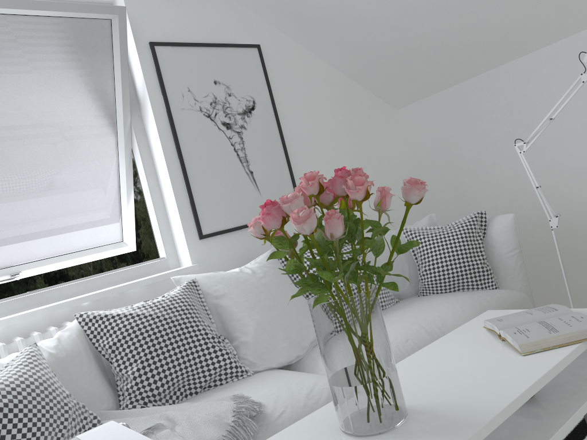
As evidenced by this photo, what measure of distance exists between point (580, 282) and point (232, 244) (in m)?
2.09

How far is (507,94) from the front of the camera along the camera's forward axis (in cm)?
317

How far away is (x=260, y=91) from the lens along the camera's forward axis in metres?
3.06

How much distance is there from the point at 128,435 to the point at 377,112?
3.44 m

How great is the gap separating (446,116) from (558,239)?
3.59ft

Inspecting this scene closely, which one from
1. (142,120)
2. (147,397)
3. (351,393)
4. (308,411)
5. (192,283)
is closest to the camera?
(351,393)

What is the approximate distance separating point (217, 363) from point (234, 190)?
1128 mm

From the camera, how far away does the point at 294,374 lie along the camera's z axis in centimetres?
194

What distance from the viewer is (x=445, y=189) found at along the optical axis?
3.64 metres

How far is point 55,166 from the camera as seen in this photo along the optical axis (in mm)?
2561

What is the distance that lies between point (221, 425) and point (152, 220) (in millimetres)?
1487

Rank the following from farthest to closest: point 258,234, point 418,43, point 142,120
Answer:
point 418,43, point 142,120, point 258,234

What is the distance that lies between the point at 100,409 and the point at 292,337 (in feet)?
2.62

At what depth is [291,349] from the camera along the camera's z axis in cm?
216

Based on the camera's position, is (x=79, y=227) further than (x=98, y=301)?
Yes

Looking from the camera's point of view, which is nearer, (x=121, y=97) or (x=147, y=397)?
(x=147, y=397)

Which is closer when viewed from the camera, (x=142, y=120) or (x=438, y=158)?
(x=142, y=120)

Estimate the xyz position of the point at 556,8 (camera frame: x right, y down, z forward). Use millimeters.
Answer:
(1387, -1112, 2676)

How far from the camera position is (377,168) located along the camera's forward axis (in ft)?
11.8

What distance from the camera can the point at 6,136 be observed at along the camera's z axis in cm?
237

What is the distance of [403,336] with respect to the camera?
2092 mm

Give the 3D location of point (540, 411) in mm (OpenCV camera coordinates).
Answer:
(639, 494, 1314)

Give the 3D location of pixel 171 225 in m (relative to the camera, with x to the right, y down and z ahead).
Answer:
(-0.66, 0.03, 2.72)
